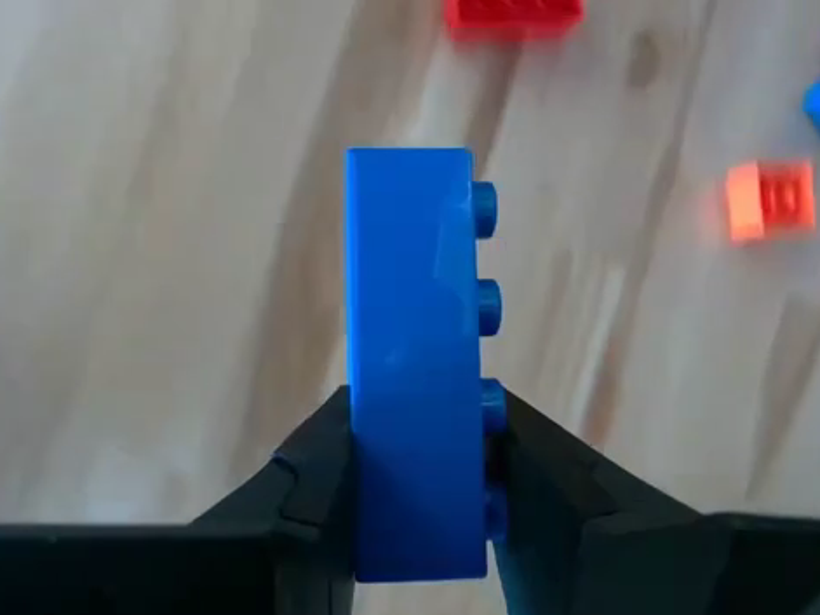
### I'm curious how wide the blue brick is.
2.0 centimetres

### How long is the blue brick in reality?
6.4 centimetres

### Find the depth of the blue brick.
8.3 centimetres

